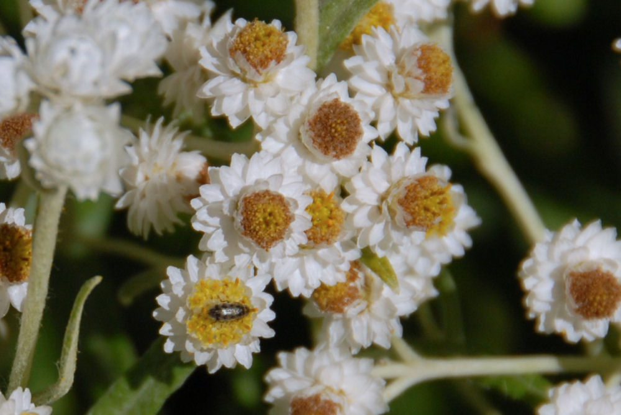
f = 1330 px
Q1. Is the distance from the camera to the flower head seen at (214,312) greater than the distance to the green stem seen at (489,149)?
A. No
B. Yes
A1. A.

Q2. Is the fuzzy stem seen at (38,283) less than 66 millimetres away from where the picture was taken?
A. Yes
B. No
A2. B.

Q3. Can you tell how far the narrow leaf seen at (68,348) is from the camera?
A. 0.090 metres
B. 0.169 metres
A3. A.

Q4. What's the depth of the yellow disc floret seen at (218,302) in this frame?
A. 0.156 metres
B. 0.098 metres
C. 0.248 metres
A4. B.

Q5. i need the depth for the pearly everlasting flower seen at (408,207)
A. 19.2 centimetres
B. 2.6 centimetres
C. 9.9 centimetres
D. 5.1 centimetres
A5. C.

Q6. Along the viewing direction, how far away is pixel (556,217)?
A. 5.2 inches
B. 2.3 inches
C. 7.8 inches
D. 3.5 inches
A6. A.

